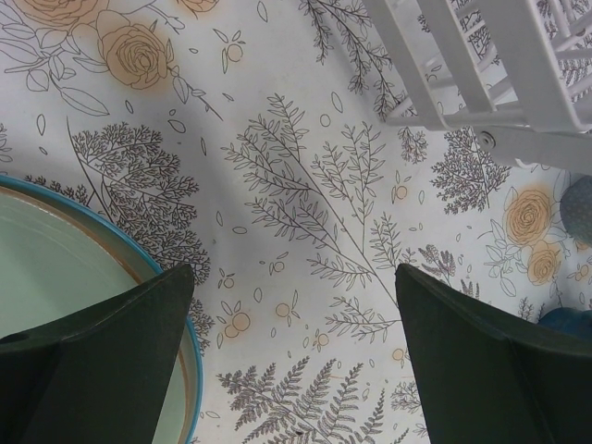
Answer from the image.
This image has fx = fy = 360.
1. Find the distance between the spot at pixel x=89, y=416 and the spot at pixel x=162, y=43. [m]
0.151 m
2. In the actual world, the spot at pixel x=276, y=324 is how far from the spot at pixel x=332, y=155, in m?
0.100 m
3. How far does the spot at pixel x=89, y=416 lie from the point of view of this shot, in m?
0.075 m
